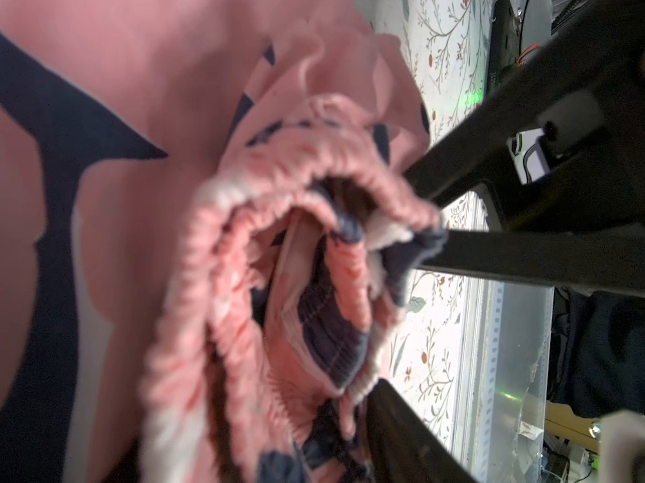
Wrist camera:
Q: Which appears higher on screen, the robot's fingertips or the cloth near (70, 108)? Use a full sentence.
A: The cloth near (70, 108) is higher in the image.
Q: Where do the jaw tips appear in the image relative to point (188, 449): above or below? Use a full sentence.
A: The jaw tips appear above point (188, 449) in the image.
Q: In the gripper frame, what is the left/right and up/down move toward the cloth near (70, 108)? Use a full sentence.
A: In the plane normal to the approach direction, the tool must move to align with the cloth near (70, 108) by 5.4 centimetres to the left and 8.4 centimetres up.
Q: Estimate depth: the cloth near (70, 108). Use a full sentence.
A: The z-distance from the camera to the cloth near (70, 108) is 6.9 centimetres.
